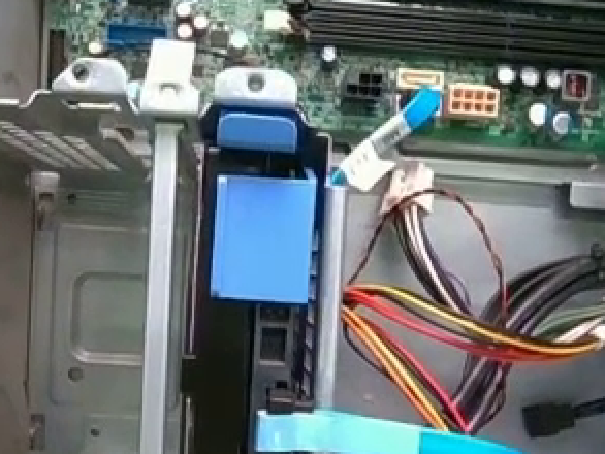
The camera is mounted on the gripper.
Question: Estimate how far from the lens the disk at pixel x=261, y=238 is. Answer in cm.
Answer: 17.5cm

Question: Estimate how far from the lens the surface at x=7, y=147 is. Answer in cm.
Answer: 24.7cm

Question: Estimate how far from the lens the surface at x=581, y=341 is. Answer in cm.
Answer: 27.6cm

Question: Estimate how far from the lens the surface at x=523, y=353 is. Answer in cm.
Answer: 26.3cm

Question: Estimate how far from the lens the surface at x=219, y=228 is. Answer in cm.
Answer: 17.3cm

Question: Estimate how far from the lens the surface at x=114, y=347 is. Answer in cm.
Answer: 32.3cm

